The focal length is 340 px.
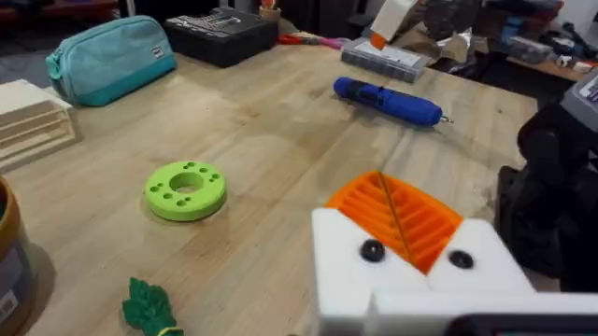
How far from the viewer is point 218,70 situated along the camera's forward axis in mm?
697

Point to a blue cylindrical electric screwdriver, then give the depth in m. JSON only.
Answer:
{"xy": [388, 101], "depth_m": 0.614}

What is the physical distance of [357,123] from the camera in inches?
23.46

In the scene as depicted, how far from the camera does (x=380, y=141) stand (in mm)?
558

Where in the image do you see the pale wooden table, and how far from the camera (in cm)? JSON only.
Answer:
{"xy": [271, 148], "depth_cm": 50.1}

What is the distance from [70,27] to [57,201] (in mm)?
1377

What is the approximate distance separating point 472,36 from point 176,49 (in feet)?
4.774

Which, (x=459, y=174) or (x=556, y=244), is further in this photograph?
(x=459, y=174)

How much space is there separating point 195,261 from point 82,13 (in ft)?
4.824

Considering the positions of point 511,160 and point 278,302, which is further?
point 511,160

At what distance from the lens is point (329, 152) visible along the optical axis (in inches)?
20.18

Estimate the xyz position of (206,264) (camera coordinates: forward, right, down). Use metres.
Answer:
(0.330, -0.088, 0.090)

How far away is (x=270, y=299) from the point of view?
0.311 meters

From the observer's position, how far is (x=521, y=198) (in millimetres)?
396

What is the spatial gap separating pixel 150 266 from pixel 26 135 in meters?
0.258

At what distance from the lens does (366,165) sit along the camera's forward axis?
49.9 centimetres

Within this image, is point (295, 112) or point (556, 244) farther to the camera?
point (295, 112)

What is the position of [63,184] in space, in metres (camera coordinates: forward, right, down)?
(0.391, -0.268, 0.015)

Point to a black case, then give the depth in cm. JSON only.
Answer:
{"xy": [224, 35], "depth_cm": 69.2}

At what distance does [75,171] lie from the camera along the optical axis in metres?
0.410

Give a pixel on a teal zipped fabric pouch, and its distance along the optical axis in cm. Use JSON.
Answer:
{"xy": [110, 57], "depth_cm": 53.7}
